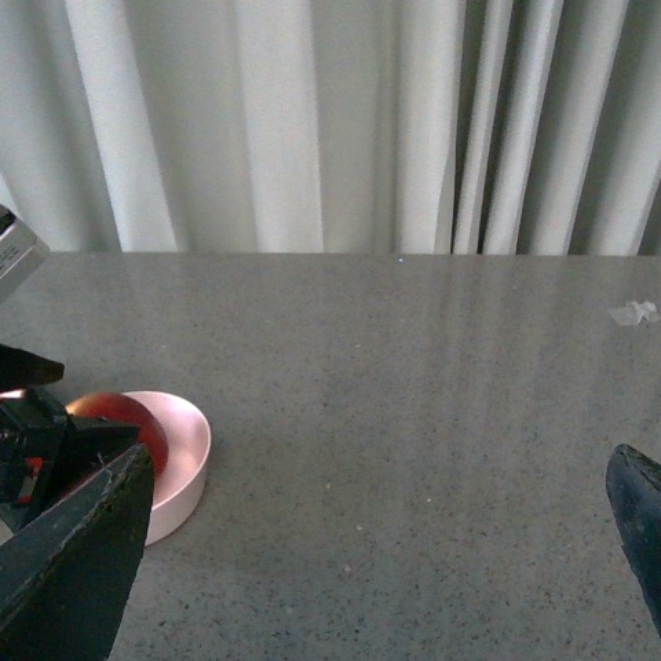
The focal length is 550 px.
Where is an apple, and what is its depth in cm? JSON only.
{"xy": [116, 406], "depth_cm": 37.1}
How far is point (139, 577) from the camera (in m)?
0.328
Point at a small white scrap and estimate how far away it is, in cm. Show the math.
Position in the image: (630, 316)
Edges: (610, 313), (658, 313)
Size in the image = 658 − 610 = 48 px
True size ≈ 5.1 cm
Depth = focal length × true size / size in the image = 550 × 5.1 / 48 = 58.4 cm
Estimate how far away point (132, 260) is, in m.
0.725
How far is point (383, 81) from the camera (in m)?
0.607
